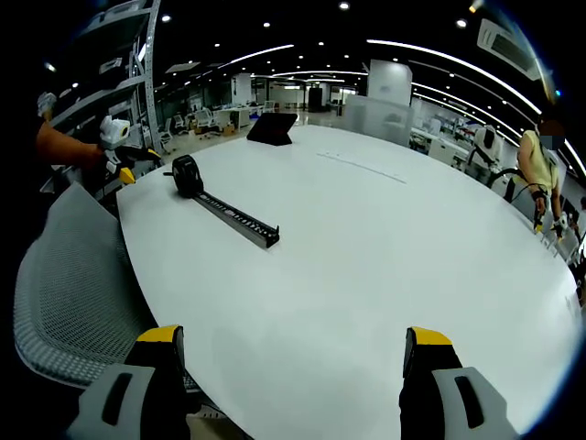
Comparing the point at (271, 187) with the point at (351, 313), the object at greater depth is the point at (271, 187).
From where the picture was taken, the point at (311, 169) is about 0.457 metres away.
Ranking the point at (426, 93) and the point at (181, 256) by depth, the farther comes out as the point at (426, 93).
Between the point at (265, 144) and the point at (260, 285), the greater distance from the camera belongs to the point at (265, 144).
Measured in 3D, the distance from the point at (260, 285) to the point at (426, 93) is 6.254 metres.
